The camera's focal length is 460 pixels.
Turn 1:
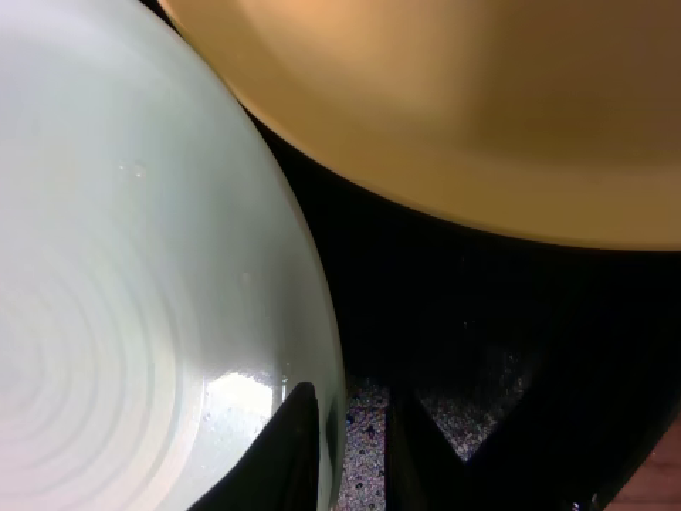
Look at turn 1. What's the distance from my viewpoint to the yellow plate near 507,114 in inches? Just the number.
3.5
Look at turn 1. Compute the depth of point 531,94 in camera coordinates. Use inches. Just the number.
3.5
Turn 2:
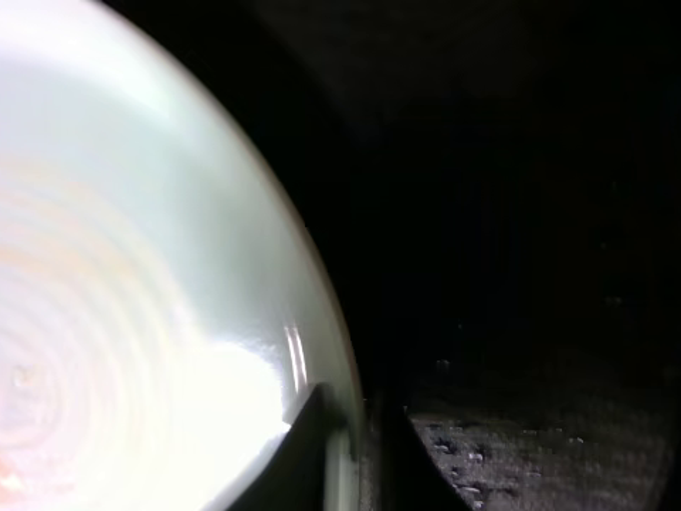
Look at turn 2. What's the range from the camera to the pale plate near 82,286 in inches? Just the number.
4.3
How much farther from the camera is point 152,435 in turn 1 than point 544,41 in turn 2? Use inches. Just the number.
1.3
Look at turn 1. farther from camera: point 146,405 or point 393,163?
point 146,405
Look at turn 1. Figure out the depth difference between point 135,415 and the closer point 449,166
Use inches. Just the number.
1.0
